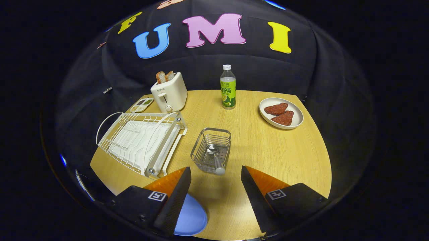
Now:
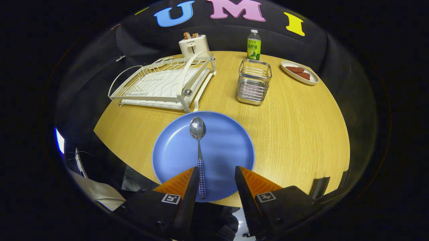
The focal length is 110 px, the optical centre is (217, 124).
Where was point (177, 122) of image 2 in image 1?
hidden
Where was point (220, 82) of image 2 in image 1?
[188, 143]
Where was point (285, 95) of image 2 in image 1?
[254, 156]
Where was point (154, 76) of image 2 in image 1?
[134, 125]
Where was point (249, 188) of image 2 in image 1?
on the gripper
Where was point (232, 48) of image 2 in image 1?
[211, 85]
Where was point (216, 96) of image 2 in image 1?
[183, 163]
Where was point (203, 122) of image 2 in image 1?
hidden
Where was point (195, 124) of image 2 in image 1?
hidden
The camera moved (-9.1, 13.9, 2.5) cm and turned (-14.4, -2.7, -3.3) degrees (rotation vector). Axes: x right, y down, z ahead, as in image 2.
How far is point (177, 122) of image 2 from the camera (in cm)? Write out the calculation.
Match in image 1: hidden, so can't triangulate
Depth ≈ 23.2 cm
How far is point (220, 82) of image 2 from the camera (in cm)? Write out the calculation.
Match in image 1: (188, 143)
Lens distortion: too large to triangulate
Depth ≈ 34.6 cm
